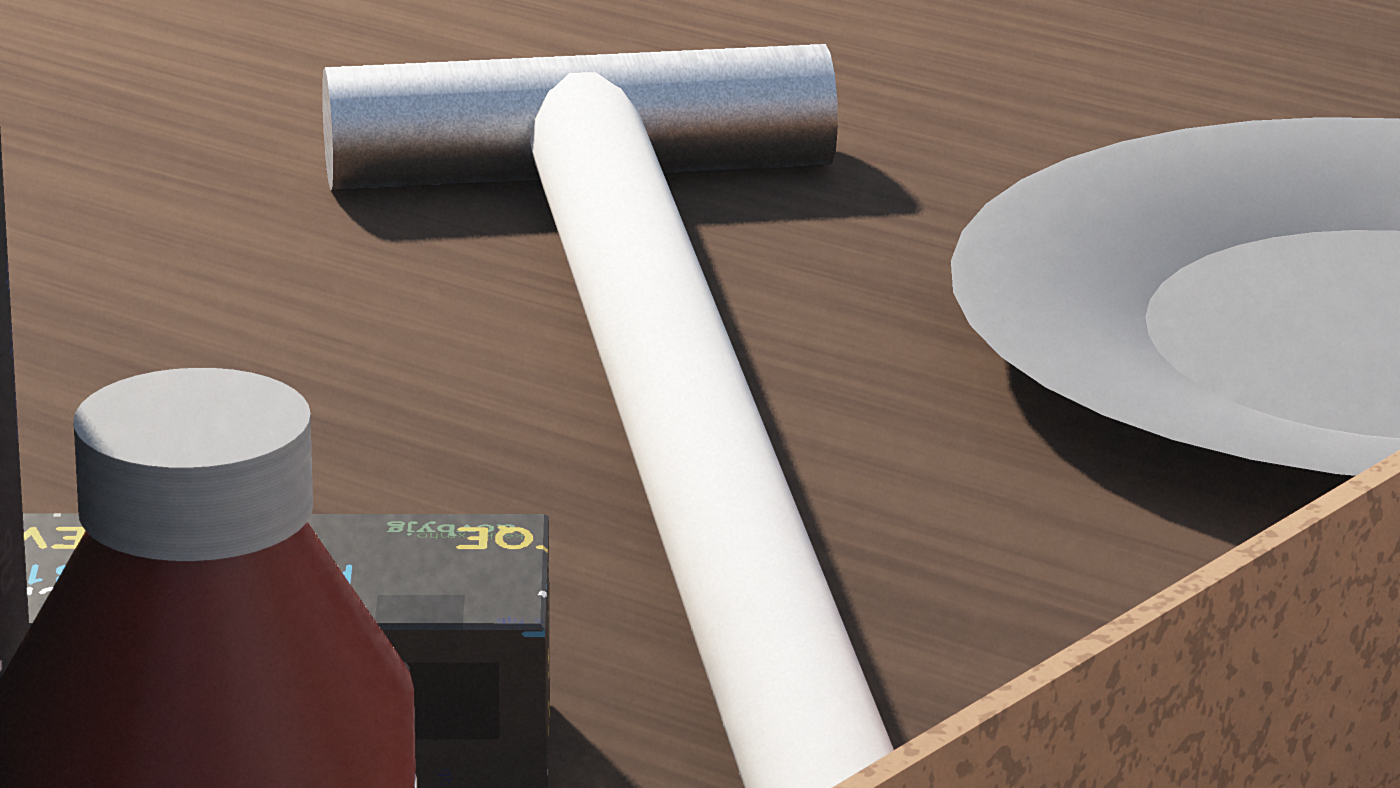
1. Tell me how far into the scene the hammer at (659,335) sits, measured from the camera.
[A] 147.1 centimetres [B] 87.5 centimetres
[B]
2. Depth to the surface at (1008,330), please.
[A] 90.7 centimetres [B] 196.7 centimetres
[A]
3. Measure the surface at (1221,352) to the hammer at (659,335), straight line.
[A] 6.5 centimetres [B] 42.2 centimetres [C] 12.1 centimetres [D] 22.6 centimetres
[C]
